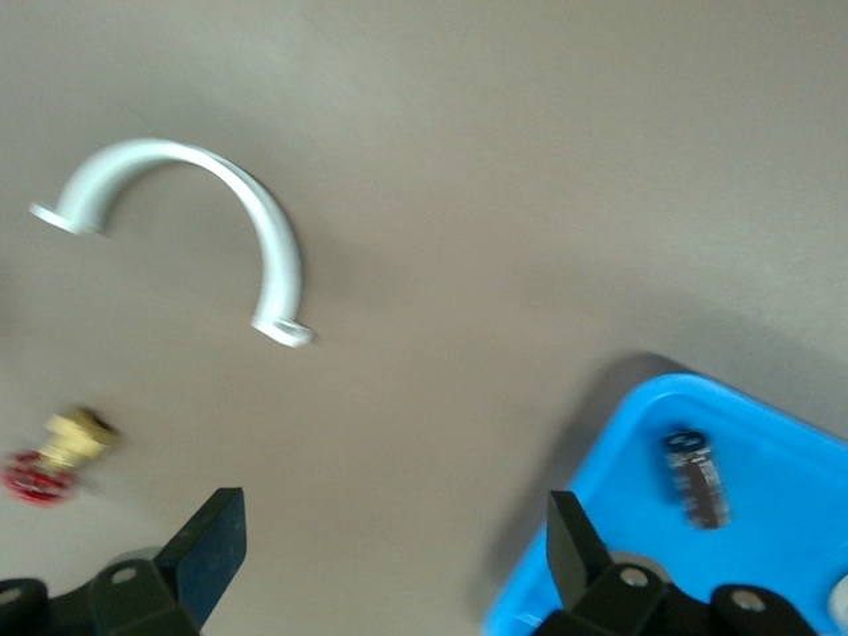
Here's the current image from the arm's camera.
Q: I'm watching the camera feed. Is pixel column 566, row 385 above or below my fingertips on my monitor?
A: Above
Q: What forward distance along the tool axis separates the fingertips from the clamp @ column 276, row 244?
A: 7.0 inches
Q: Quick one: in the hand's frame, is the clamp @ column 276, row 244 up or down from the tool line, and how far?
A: Up by 3.9 inches
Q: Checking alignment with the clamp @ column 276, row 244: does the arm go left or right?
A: Left
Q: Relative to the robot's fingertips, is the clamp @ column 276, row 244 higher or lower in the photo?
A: Higher
